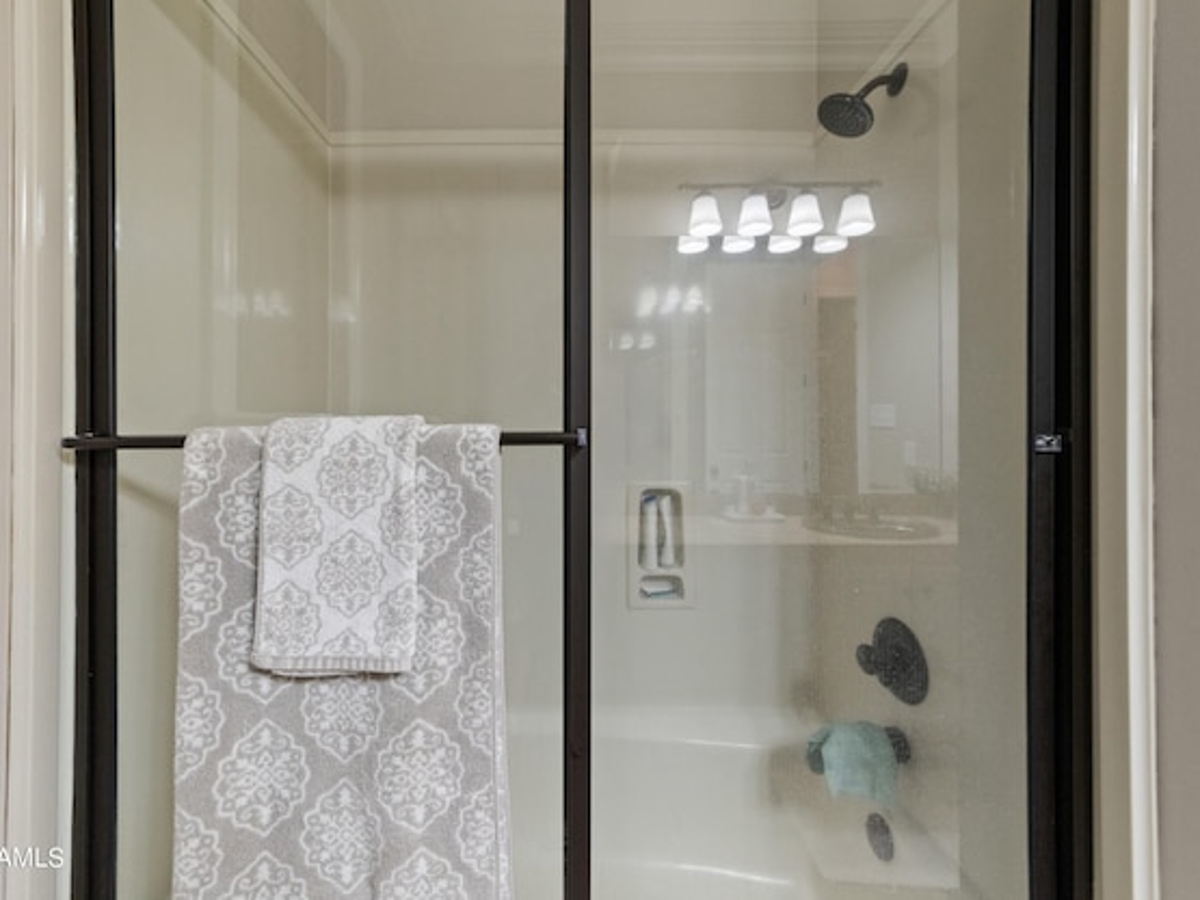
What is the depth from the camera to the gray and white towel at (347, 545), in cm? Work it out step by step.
Edges: (340, 416), (334, 676)
Physical size parallel to the image plane ≈ 32.7 cm
Size in the image = √((340 - 334)² + (676 - 416)²) = 260 px
Focal length ≈ 580 px
Distance from the camera = focal length · physical size / size in the image = 580 · 32.7 / 260 = 72.9 cm
